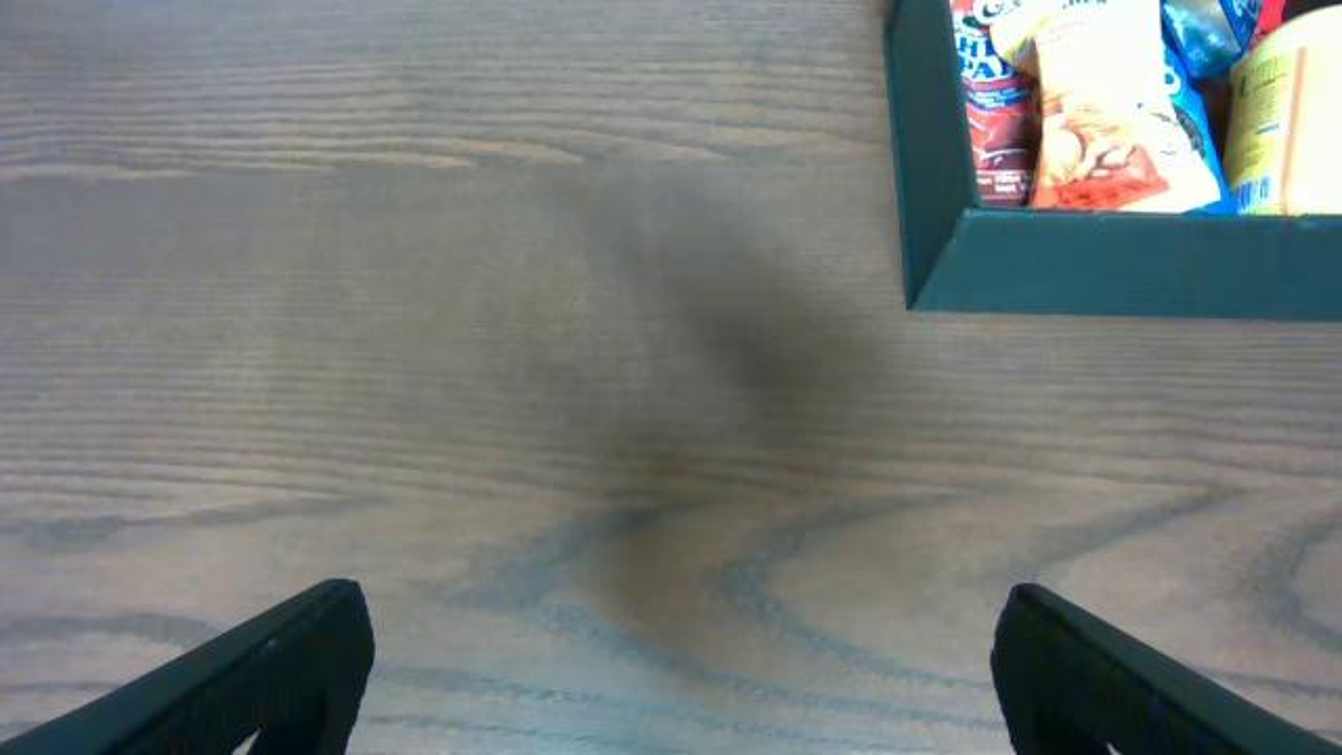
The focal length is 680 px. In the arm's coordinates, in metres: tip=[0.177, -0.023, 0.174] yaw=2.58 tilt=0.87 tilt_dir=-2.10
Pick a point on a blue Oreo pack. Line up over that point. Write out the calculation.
Blue Oreo pack: at (1185, 101)
Spot straight below the gripper: (691, 655)
Offset right in the picture ≈ 0.201 m
Offset up in the picture ≈ 0.204 m
Picture right, in the arm's axes = (cos(yaw), sin(yaw)) = (cos(2.58), sin(2.58)) = (-0.846, 0.533)
Picture up, in the arm's axes = (-sin(yaw), cos(yaw)) = (-0.533, -0.846)
Move = offset right × picture right + offset up × picture up = 0.201 × (-0.846, 0.533) + 0.204 × (-0.533, -0.846) = (-0.279, -0.065) m
Target = tip + move = (0.177, -0.023) + (-0.279, -0.065) = (-0.102, -0.088) m
Distance to move = √((-0.279)² + (-0.065)²) = 0.286 m
Lined up before the move (within 0.02 m)? 0.286 ≥ 0.02, so no
